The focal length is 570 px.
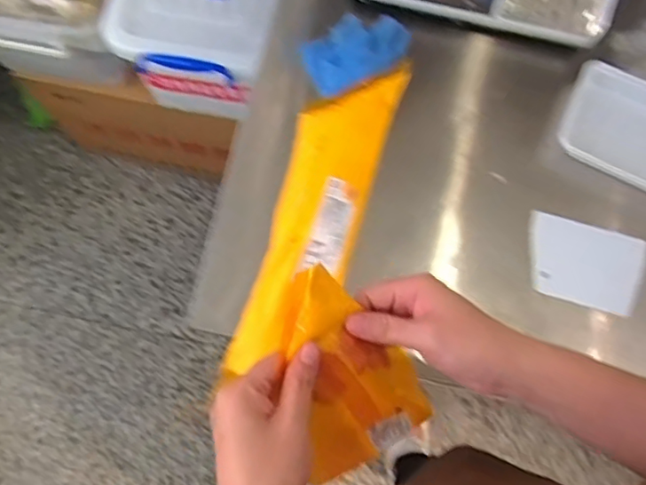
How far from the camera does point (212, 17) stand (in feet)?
2.908

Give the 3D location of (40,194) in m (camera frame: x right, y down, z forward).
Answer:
(-0.747, -0.129, 1.475)

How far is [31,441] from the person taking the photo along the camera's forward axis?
1.338 m

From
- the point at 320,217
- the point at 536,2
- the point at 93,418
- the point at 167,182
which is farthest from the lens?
the point at 167,182

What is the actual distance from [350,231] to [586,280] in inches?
10.85

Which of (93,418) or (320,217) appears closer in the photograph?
(320,217)

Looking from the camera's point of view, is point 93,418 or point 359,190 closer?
point 359,190

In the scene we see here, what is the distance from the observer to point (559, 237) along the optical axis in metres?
0.677

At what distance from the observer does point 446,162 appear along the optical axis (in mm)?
751

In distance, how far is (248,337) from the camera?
2.000 feet

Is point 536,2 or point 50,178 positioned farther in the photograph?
point 50,178

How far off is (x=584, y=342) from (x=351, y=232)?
0.288m

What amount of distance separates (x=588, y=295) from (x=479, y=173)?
0.596 ft

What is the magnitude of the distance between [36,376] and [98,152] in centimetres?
57.4

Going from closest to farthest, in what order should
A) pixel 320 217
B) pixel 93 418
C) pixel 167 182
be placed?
pixel 320 217 → pixel 93 418 → pixel 167 182

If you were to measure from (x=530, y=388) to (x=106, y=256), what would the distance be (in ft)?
4.141

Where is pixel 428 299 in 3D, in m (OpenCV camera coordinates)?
(0.074, 0.039, 0.411)

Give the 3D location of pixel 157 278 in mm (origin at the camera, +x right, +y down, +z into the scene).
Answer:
(-419, 89, 1442)

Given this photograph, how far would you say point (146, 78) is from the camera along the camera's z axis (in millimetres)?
977

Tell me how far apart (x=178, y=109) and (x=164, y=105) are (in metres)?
0.029

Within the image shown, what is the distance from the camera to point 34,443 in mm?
1337

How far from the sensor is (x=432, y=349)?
0.398 m

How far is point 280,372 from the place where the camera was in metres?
0.388
